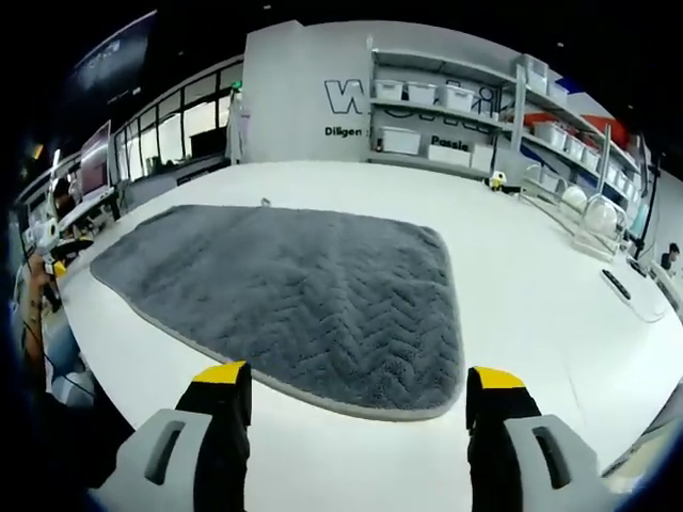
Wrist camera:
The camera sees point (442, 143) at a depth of 226.4 cm.
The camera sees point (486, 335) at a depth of 19.2 cm.
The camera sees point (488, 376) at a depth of 8.3 cm.
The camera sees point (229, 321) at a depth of 18.9 cm.
